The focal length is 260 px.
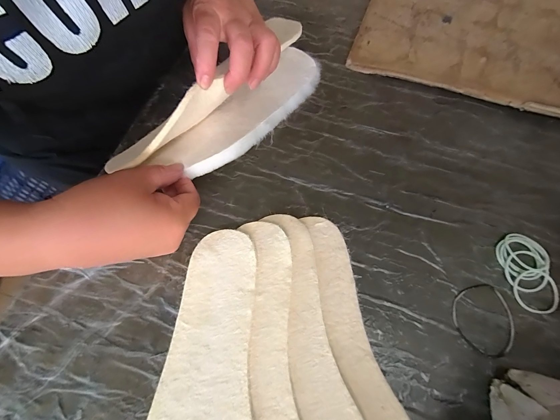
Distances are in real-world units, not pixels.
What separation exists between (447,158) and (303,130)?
0.179 meters

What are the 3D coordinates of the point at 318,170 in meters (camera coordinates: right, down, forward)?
(0.045, -0.046, 0.306)

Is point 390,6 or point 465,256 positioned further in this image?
point 390,6

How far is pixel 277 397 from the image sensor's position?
0.198 meters

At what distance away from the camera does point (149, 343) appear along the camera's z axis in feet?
0.733

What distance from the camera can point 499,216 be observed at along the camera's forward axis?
0.950 feet

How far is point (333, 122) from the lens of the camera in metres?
0.334

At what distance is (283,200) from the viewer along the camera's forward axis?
11.26 inches

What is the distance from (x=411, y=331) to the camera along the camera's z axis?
238 millimetres

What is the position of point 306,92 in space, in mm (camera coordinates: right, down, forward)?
(34, -153, 341)

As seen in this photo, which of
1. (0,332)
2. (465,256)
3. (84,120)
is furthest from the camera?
(84,120)

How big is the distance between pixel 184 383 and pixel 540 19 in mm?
657

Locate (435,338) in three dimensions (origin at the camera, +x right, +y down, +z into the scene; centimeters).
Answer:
(14.0, 11.6, 23.6)

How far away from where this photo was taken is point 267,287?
0.233 m

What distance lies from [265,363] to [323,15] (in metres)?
0.494

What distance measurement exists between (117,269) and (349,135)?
294 millimetres

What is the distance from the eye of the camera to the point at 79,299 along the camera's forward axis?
233 mm

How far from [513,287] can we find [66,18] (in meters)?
0.430

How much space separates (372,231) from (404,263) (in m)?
0.043

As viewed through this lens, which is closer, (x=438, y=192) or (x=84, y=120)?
(x=438, y=192)

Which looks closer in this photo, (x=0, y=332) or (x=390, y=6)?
(x=0, y=332)

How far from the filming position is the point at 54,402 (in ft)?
0.664

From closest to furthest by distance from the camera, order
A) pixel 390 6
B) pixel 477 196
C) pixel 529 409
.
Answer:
pixel 529 409
pixel 477 196
pixel 390 6
